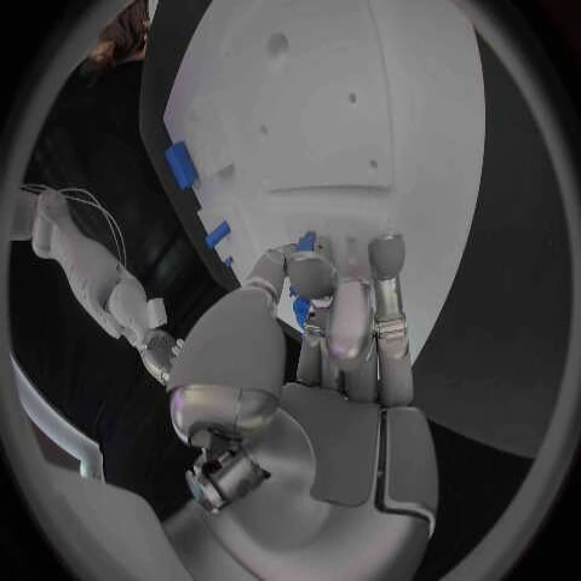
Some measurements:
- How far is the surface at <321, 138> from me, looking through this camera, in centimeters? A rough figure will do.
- 9 cm
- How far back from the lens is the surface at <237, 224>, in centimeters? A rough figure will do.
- 21 cm
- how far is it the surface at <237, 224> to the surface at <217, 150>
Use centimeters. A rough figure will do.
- 8 cm
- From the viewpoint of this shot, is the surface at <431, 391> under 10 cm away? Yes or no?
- no
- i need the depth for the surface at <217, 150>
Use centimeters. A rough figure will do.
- 14 cm
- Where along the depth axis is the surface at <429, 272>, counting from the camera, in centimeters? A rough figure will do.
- 10 cm
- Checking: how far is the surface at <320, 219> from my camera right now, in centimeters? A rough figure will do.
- 13 cm
